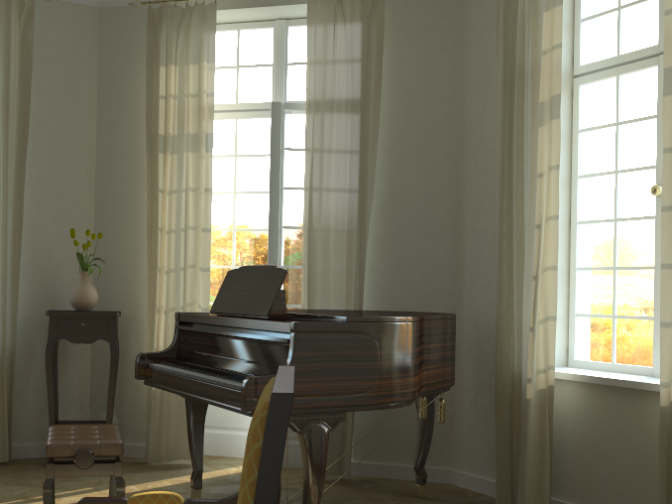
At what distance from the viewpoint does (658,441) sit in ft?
15.4

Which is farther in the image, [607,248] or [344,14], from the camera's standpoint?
[344,14]

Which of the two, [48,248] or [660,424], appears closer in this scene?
[660,424]

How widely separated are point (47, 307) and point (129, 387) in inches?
34.5

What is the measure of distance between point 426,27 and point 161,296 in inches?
107

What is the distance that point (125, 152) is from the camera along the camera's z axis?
22.2 ft

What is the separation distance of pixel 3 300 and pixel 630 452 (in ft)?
14.1

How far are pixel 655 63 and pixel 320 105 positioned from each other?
2191 mm

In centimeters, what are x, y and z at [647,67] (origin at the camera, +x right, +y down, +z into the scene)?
(180, -106, 525)

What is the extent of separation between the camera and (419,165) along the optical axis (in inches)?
246

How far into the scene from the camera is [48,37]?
21.8 ft

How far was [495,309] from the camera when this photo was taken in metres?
5.79

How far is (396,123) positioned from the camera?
629 cm

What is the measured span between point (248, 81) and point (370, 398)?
3.43 m

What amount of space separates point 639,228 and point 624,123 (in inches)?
25.3

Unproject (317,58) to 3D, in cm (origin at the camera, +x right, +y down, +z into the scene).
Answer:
(-13, -136, 622)

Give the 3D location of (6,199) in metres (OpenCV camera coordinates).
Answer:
(-2.39, -0.38, 6.26)

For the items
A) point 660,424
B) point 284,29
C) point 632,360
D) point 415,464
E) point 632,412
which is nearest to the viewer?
point 660,424

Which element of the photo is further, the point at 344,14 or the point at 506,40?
the point at 344,14

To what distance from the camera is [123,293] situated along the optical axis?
6.70m

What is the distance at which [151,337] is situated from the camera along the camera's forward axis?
6476mm

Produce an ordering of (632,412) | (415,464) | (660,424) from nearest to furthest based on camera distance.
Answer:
(660,424) < (632,412) < (415,464)

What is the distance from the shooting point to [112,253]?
6.74 meters
